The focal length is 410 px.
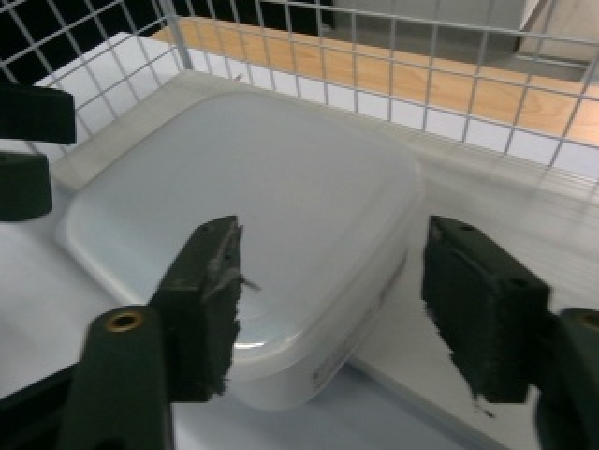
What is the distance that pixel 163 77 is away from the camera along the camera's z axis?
0.390 m

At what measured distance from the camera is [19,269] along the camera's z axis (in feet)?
0.850

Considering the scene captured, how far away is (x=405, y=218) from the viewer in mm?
145

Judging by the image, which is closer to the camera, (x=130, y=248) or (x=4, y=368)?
(x=130, y=248)

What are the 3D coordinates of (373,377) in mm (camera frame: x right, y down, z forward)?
(32, 66, 175)

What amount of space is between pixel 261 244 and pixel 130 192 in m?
0.065

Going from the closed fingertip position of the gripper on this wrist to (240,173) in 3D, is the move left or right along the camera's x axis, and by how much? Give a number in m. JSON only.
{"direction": "left", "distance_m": 0.032}

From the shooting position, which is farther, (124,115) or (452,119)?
(124,115)

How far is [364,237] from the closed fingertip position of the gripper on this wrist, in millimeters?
29

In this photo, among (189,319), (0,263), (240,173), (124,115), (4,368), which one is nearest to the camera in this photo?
(189,319)

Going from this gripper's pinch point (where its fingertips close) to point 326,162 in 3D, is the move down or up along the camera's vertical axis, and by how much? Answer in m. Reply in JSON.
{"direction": "up", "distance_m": 0.031}

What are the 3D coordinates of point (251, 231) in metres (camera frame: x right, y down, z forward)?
(-0.017, 0.002, 0.145)

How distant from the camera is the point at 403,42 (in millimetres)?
1550

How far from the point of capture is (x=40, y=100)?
180mm

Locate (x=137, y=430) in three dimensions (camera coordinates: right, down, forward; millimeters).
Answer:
(-19, 24, 48)

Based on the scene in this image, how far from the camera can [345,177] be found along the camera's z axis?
15.6cm

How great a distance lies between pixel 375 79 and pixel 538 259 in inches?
9.02

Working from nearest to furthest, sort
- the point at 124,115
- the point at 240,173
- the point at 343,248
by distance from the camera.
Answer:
1. the point at 343,248
2. the point at 240,173
3. the point at 124,115

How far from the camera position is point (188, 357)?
0.072 m

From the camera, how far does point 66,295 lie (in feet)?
0.789

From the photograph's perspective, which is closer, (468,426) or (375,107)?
(468,426)

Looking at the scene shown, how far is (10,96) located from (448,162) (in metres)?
0.226

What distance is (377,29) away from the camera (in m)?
1.644

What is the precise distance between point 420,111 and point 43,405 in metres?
0.288

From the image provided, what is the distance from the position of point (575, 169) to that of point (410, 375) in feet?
0.523

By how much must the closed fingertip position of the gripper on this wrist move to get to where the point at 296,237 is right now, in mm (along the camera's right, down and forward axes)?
(-10, -2, 29)

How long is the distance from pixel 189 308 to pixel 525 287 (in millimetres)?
58
